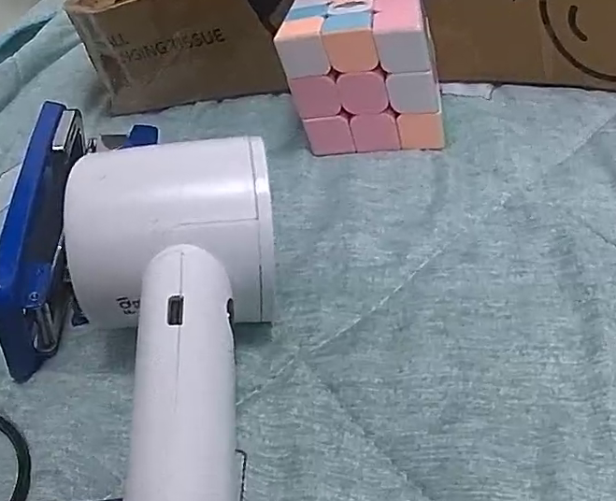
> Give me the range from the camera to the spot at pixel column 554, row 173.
Roughly 21 centimeters.
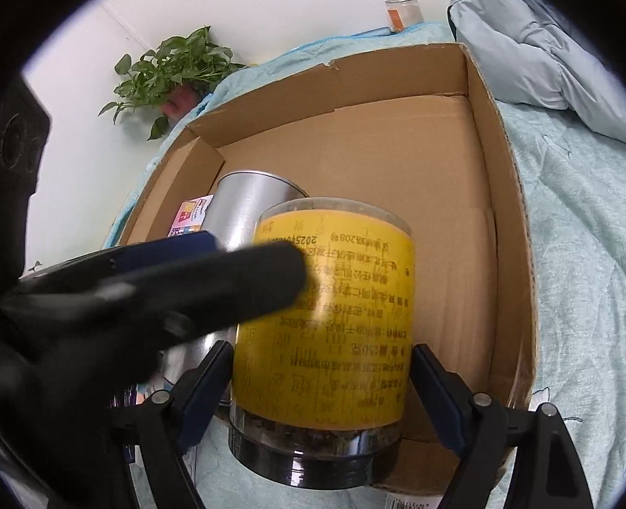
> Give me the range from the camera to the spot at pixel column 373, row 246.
Roughly 8 centimeters.
